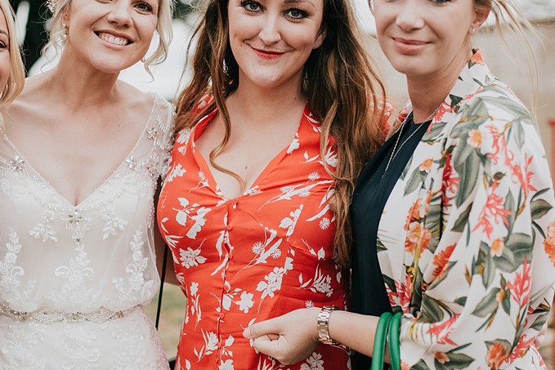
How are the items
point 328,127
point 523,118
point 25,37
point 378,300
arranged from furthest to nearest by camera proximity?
point 25,37 > point 328,127 > point 378,300 > point 523,118

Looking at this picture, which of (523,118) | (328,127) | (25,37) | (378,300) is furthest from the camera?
(25,37)

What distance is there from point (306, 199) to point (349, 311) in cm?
41

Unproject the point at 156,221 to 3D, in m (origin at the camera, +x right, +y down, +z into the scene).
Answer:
(-0.47, 0.14, 2.72)

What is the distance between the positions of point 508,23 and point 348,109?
0.77m

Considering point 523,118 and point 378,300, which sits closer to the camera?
point 523,118

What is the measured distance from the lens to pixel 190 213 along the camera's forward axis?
8.31 feet

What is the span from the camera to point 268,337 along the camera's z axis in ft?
7.68

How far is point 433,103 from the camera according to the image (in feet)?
7.48

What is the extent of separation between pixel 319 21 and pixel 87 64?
92 cm

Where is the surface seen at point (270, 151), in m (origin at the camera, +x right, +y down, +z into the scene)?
(-0.03, -0.13, 2.73)

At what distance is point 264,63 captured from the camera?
105 inches

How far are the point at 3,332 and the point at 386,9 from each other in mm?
1663

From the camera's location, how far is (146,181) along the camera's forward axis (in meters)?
2.71

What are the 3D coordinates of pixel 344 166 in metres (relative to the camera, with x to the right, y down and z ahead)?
(0.24, -0.07, 2.59)

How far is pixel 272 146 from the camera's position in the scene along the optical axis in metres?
2.75

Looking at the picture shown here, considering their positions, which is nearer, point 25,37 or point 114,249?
point 114,249

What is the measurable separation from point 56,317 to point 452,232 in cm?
138

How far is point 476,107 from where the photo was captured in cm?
194

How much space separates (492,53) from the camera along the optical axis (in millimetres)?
5922

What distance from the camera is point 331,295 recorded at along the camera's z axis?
2558 mm

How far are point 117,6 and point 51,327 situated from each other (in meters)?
1.21
